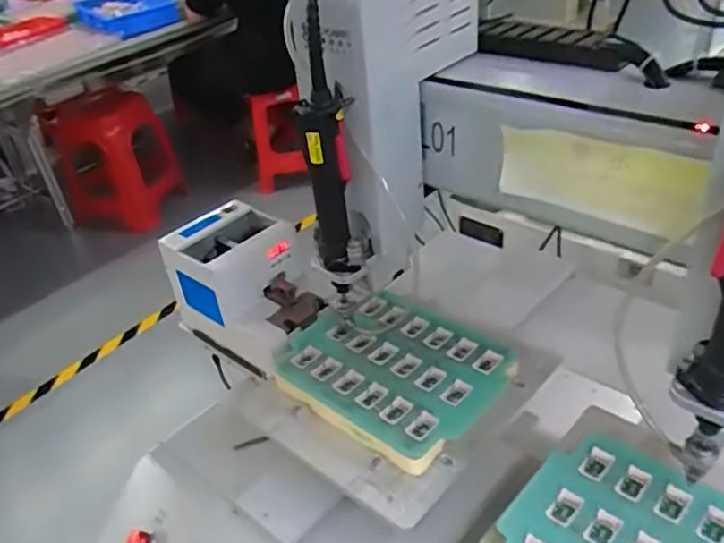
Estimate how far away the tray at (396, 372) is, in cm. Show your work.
Edges: (316, 316), (476, 421)
Actual span parallel to the image plane ≈ 20.4 cm
Apparent span = √((476 - 316)² + (421 - 316)²) = 191 px
Focal length ≈ 650 px
Distance = focal length × actual span / apparent span = 650 × 20.4 / 191 = 69.4 cm
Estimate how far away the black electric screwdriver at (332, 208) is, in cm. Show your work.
Edges: (317, 94), (343, 327)
Actual span parallel to the image plane ≈ 23.5 cm
Apparent span = √((343 - 317)² + (327 - 94)²) = 234 px
Distance = focal length × actual span / apparent span = 650 × 23.5 / 234 = 65.3 cm
